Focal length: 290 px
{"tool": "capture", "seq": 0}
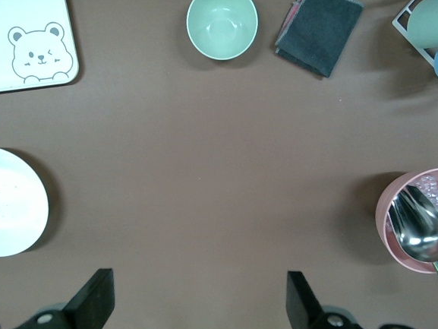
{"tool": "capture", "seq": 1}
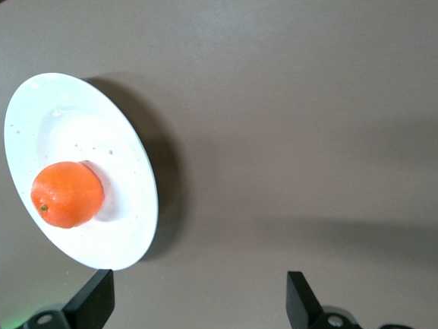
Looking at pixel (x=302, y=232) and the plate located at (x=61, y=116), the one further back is the plate located at (x=61, y=116).
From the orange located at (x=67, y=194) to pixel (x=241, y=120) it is 7.9 inches.
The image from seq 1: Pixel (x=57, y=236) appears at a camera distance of 15.0 inches.
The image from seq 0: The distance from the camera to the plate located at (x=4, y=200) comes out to 23.8 inches.
